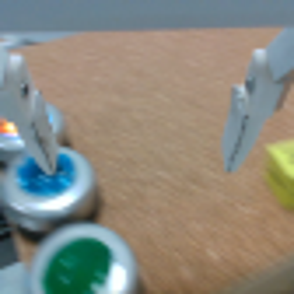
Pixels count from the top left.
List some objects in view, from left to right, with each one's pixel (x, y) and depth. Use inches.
1. green and silver button: [89, 257]; 9.0 in
2. yellow block: [281, 155]; 11.1 in

